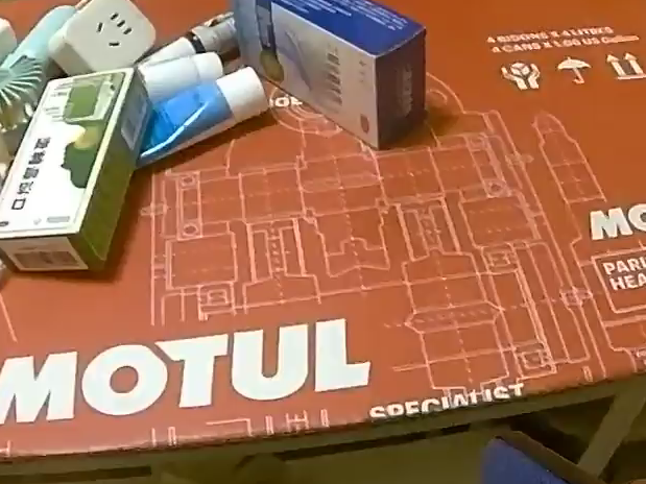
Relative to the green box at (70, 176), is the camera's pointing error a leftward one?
no
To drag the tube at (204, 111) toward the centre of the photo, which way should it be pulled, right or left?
right
